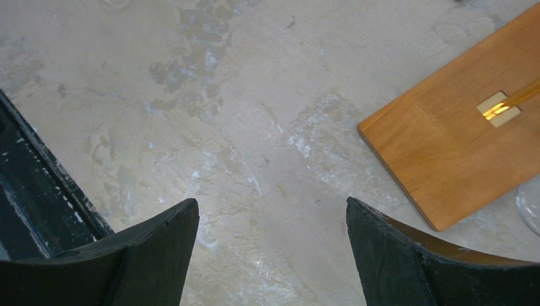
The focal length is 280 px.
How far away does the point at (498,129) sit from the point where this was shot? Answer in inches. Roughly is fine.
9

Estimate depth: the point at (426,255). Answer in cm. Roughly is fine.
7

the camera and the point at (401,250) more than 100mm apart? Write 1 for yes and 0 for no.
0

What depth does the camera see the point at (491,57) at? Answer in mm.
249

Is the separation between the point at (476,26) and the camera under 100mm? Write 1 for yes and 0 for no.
0

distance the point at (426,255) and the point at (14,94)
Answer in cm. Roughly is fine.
58

